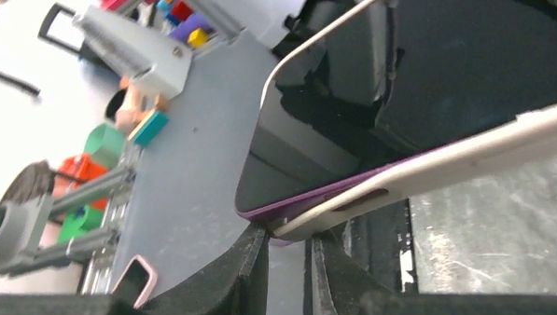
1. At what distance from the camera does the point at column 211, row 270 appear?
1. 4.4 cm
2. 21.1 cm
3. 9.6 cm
3. 9.6 cm
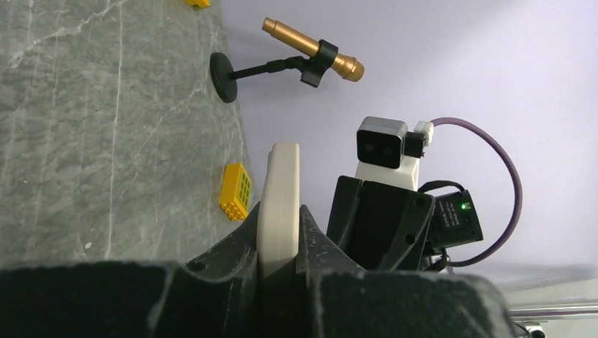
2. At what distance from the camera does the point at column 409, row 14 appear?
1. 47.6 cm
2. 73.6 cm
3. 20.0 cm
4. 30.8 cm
2. 73.6 cm
